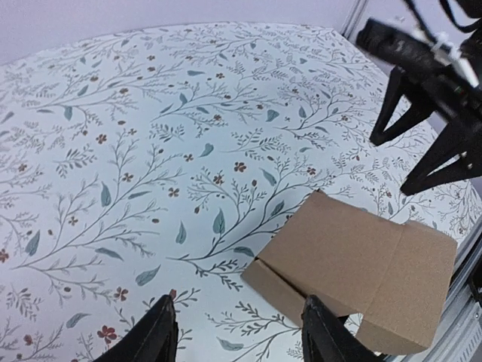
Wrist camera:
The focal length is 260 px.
Tell me whether the jaws would still fall short of the flowered table cloth at 161,148 once pushed 30 centimetres along their axis.
(A) Yes (B) No
(B)
Does the end effector have to travel left to line up with the cardboard at 379,268?
(A) No (B) Yes
(A)
depth of the cardboard at 379,268
(A) 28.8 centimetres (B) 17.9 centimetres (C) 46.5 centimetres (D) 11.1 centimetres
(B)
which way to nudge the arm for the flowered table cloth at 161,148, left or right
(A) right (B) left
(B)
